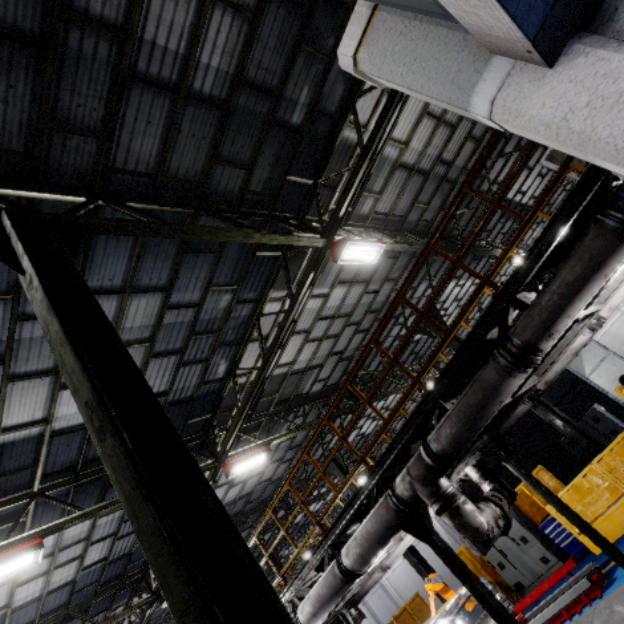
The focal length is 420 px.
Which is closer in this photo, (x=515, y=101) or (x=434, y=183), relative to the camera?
(x=515, y=101)

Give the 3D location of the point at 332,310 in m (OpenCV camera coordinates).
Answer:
(0.61, -0.11, 14.11)

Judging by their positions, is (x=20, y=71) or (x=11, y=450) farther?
(x=11, y=450)

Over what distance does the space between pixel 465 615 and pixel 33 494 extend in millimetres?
10168

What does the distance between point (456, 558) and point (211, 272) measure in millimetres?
6875

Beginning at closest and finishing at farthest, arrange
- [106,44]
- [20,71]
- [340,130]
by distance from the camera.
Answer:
1. [20,71]
2. [106,44]
3. [340,130]

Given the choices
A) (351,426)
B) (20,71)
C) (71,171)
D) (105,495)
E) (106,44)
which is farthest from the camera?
(105,495)

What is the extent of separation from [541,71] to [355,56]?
1.41m

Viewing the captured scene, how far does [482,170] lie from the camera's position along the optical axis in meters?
14.7

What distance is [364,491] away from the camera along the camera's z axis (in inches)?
321

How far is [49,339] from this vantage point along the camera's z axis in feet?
12.5

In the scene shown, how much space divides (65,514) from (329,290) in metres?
9.55

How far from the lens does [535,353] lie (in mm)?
5630

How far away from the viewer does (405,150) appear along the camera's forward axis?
11252 millimetres

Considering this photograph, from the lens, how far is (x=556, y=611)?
34.6 ft

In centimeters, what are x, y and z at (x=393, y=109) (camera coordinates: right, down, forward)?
(157, -399, 825)

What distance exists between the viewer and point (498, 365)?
5.87 meters

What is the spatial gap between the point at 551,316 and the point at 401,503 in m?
3.67

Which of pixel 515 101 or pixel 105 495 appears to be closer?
pixel 515 101

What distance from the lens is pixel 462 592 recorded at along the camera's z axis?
9.96 meters

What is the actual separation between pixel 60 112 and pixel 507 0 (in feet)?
19.1

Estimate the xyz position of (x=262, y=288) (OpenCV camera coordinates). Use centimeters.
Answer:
(-133, -63, 1091)

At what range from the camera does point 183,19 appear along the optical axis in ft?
19.0
